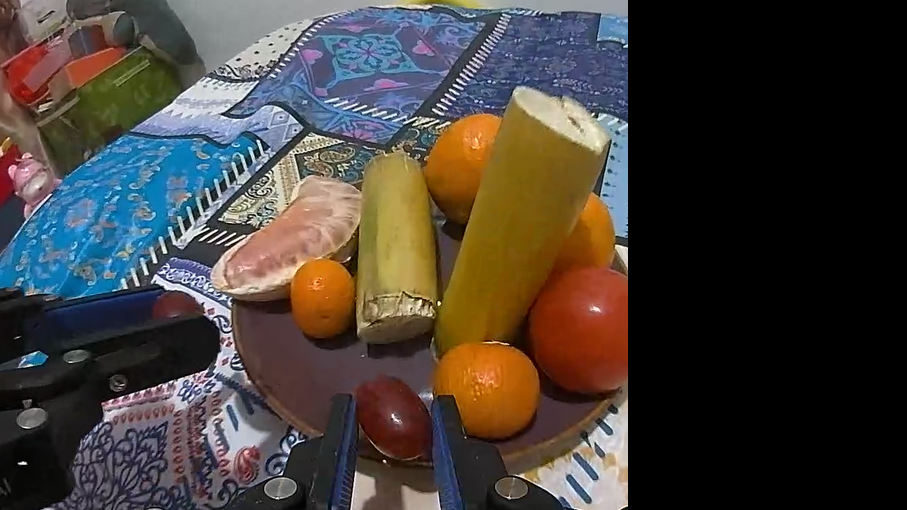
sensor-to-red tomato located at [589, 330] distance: 114 mm
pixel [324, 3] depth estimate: 1173 mm
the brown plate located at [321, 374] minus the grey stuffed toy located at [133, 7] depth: -1045 mm
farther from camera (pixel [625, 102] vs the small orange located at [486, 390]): Pixel [625, 102]
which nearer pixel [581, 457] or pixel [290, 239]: Pixel [581, 457]
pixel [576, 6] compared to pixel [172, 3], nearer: Pixel [576, 6]
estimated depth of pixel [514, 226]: 119 mm
